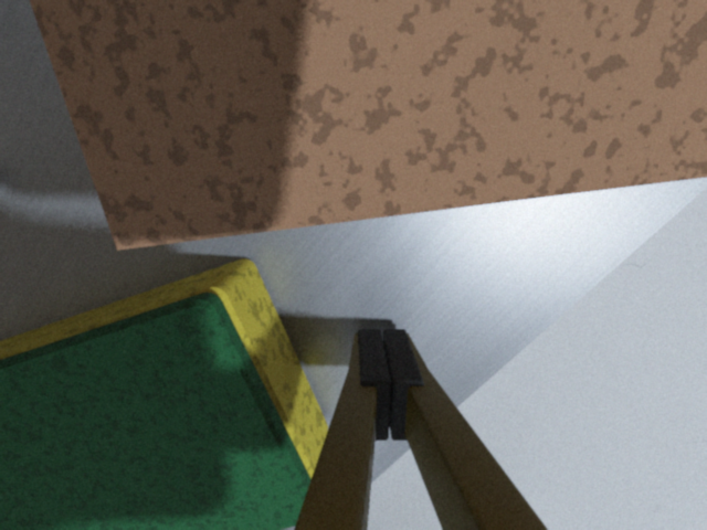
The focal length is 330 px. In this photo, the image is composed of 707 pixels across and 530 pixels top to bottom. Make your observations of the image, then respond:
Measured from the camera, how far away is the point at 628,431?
0.120 m

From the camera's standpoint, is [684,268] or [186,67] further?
[684,268]

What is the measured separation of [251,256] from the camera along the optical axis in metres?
0.100

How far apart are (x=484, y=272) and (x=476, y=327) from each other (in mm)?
19

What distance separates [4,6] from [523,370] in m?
0.177

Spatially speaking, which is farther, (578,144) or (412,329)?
(412,329)

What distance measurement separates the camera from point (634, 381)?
0.374 feet

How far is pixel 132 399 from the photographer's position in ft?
0.250

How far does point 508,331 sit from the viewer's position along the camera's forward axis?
107 millimetres

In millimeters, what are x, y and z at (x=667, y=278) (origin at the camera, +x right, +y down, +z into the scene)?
(97, 4, 103)

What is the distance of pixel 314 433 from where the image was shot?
10.2 cm

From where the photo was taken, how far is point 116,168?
5.2 cm

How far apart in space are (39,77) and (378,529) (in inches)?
7.42

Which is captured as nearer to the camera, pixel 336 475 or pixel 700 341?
pixel 336 475

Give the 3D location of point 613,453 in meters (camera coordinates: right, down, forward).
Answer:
(0.097, 0.070, 0.124)

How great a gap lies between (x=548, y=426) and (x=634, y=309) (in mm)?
50

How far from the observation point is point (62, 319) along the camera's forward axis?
107 mm
